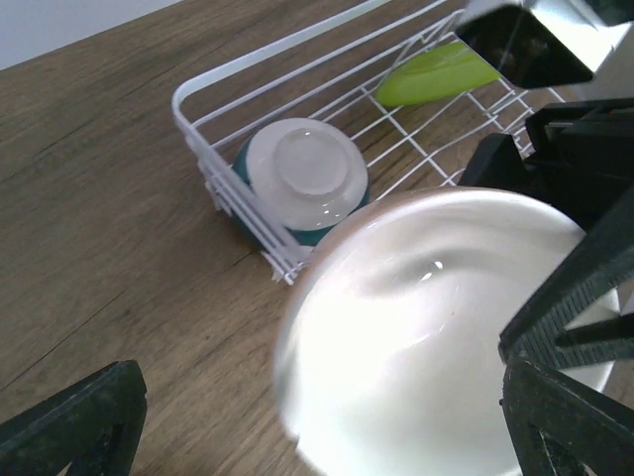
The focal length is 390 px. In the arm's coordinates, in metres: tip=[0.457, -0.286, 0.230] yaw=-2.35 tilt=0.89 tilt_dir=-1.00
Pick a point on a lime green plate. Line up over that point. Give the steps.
Lime green plate: at (436, 71)
Where the gripper would land: (289, 392)
Offset right in the image ~ 0.134 m
Offset up in the image ~ 0.264 m
Image right, in the arm's axes = (cos(yaw), sin(yaw)) = (cos(-2.35), sin(-2.35)) = (-0.703, -0.711)
Image up, in the arm's axes = (-sin(yaw), cos(yaw)) = (0.711, -0.703)
Move = offset right * image right + offset up * image up = 0.134 * (-0.703, -0.711) + 0.264 * (0.711, -0.703) = (0.094, -0.281) m
Goal = tip + move = (0.457, -0.286) + (0.094, -0.281) = (0.551, -0.567) m
Length of the move = sqrt(0.094**2 + (-0.281)**2) = 0.296 m
Lined up already (within 0.02 m)? 0.296 >= 0.02, so no
